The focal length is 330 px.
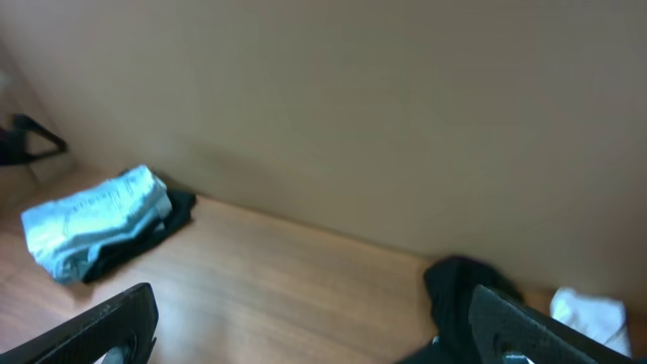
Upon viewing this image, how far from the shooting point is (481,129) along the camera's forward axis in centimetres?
46.3

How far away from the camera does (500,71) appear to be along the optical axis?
40.5cm

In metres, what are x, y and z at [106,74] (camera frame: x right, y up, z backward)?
(-0.458, 0.228, -0.696)

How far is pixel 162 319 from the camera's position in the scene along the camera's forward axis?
0.60 m

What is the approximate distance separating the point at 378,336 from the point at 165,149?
24.66 inches

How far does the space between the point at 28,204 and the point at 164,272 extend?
50.1 centimetres

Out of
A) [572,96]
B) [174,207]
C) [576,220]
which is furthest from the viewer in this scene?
[174,207]

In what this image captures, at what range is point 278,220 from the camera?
778 mm

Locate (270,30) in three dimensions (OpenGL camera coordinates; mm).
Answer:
(-75, 224, -487)

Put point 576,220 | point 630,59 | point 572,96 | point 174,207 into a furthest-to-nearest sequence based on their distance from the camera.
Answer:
point 174,207, point 576,220, point 572,96, point 630,59

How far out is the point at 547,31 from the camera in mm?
361

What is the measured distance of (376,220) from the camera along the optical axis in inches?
26.32

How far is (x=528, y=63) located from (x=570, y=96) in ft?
0.22

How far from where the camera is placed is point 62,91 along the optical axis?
0.80 m

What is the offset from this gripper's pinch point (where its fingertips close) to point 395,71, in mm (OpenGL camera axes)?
(105, 187, -360)

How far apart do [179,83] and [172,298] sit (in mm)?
415

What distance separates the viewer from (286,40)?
1.601ft

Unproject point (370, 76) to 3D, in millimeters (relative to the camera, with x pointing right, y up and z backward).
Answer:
(72, 151, -474)

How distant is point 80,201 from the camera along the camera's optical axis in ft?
2.51

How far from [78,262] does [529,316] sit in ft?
2.58

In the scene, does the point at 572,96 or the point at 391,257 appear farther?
the point at 391,257

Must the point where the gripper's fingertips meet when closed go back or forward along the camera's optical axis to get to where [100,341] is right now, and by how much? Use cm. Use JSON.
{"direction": "back", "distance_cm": 2.5}

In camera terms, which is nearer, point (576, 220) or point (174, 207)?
point (576, 220)

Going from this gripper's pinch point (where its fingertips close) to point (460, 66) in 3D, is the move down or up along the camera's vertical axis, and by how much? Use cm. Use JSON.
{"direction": "up", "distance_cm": 18.2}

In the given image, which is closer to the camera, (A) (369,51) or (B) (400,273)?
(A) (369,51)

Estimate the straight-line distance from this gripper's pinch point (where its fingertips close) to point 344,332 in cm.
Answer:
52.6

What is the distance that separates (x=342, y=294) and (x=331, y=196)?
0.19 meters
